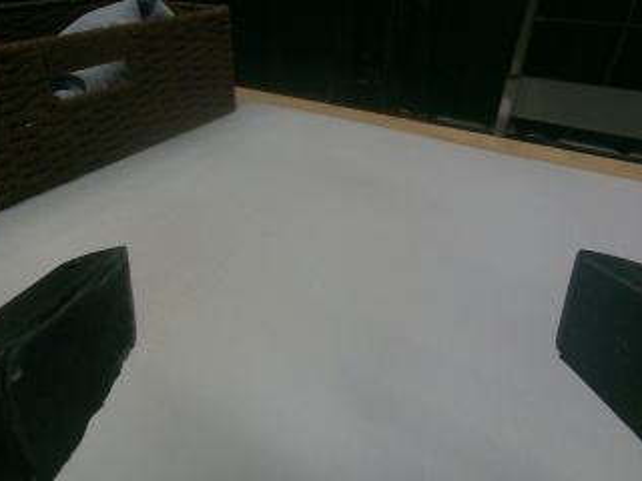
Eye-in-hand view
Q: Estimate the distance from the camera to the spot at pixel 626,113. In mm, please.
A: Close to 1476 mm.
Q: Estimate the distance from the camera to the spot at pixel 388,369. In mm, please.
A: Close to 229 mm.
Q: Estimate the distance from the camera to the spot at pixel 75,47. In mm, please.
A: Close to 354 mm.
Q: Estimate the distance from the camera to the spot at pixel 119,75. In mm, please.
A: Close to 414 mm.
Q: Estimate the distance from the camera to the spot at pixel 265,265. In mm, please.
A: Close to 297 mm.
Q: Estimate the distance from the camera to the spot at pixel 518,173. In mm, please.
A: Close to 415 mm.
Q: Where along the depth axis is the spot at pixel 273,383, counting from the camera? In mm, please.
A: Around 219 mm.
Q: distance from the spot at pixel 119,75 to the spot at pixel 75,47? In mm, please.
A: Looks like 61 mm.
